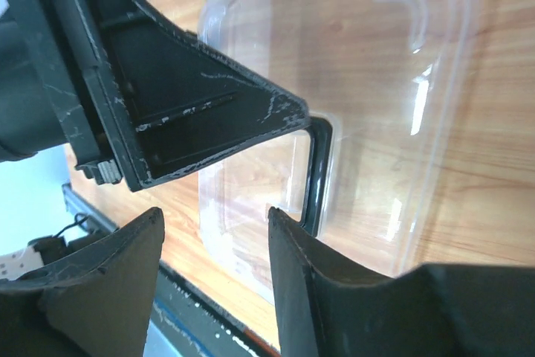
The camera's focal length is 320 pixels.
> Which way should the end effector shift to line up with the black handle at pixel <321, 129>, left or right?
right
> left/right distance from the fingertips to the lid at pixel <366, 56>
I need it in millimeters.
right 81 mm
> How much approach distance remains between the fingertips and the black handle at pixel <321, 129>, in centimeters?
5.1 cm
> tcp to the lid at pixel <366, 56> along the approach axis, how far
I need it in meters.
0.076 m
